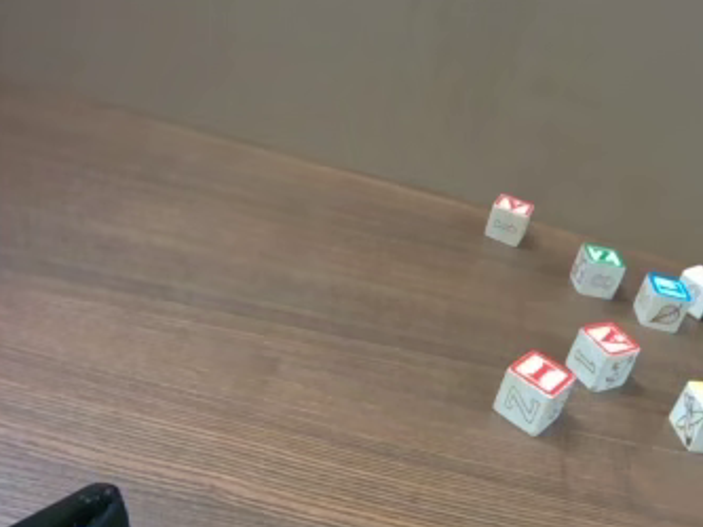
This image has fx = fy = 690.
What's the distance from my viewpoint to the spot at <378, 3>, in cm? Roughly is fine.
55cm
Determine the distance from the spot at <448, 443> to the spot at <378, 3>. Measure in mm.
366mm
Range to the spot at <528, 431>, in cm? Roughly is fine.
36cm
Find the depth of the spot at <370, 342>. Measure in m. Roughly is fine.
0.41m
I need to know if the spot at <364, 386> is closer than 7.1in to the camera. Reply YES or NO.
NO
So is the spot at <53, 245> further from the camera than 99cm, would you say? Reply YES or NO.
NO
